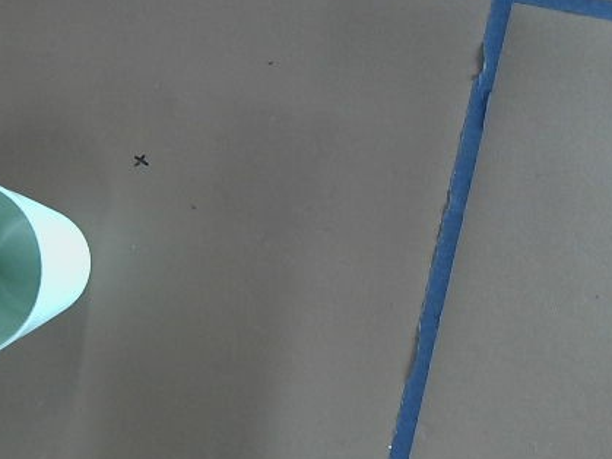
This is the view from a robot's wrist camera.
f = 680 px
Operator: Need depth of the spot at (x=465, y=132) from the camera. I need it in meters. No need to be exact.
Robot: roughly 0.35 m
Operator: Estimate the distance from the camera to the spot at (x=579, y=351). I need it in meters. No need to be exact.
Robot: roughly 0.35 m
Operator: Can you tell how far the spot at (x=159, y=46) is from the camera? I need it in meters. No need to be exact.
Robot: roughly 0.35 m
Operator: Work out how far the spot at (x=50, y=348) is from the camera's viewpoint. I need it in meters. No need to be exact.
Robot: roughly 0.35 m
